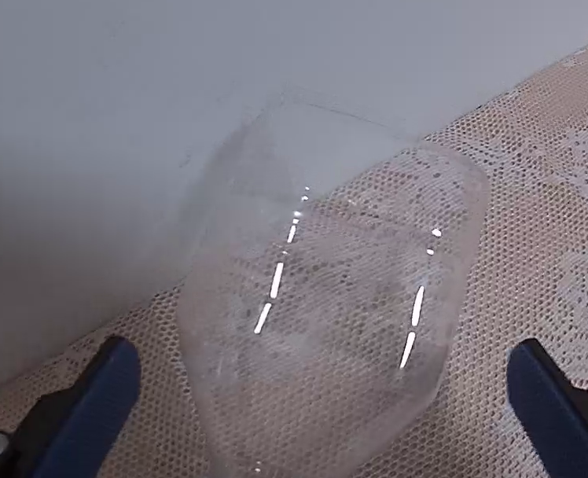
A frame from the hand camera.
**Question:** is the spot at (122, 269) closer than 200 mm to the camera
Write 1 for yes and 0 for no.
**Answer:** 1

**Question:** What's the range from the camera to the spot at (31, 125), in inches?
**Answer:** 3.7

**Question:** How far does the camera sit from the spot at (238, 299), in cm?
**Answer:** 14.6

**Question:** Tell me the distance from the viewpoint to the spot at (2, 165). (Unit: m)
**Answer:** 0.096

